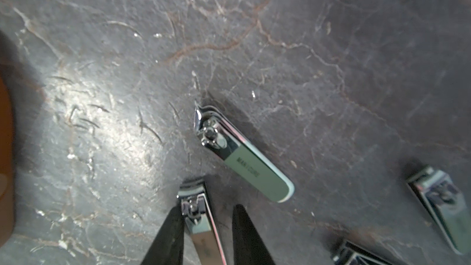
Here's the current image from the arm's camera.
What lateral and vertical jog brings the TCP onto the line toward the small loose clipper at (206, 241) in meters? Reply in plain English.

Slide 0.002 m to the left and 0.007 m down.

